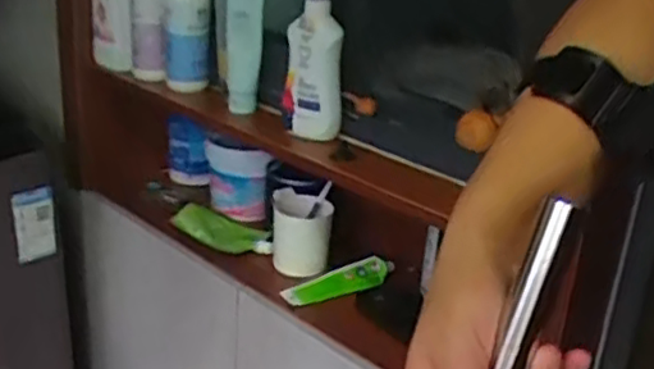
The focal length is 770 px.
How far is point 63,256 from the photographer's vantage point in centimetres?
117.0

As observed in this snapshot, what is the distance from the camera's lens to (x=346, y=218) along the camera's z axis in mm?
1114

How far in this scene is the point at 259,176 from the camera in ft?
3.933

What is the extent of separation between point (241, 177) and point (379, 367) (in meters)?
0.421

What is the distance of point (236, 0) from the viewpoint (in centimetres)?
101.5

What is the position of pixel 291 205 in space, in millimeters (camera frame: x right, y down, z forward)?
(-51, 30, 1097)

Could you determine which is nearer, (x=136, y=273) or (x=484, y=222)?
(x=484, y=222)

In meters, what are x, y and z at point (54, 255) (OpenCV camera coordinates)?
(-0.409, 0.107, 1.154)

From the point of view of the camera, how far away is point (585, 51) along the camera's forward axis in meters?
0.441

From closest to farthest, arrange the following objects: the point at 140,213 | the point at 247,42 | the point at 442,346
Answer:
the point at 442,346 → the point at 247,42 → the point at 140,213

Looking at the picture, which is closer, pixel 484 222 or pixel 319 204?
pixel 484 222

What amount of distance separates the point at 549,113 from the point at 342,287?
25.73 inches

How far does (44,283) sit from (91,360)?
0.267 metres

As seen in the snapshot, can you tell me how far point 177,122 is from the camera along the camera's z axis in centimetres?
122.6

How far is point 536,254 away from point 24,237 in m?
0.927

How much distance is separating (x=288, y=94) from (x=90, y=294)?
0.537 meters

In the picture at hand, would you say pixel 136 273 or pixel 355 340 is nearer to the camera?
pixel 355 340

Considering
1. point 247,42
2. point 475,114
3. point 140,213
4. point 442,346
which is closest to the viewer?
point 442,346

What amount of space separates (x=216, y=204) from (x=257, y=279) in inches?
9.42

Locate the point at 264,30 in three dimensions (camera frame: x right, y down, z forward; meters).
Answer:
(-0.086, -0.211, 1.056)

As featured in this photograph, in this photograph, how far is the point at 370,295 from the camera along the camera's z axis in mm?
1039

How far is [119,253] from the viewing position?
1.199m

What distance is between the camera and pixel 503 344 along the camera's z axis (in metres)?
0.360
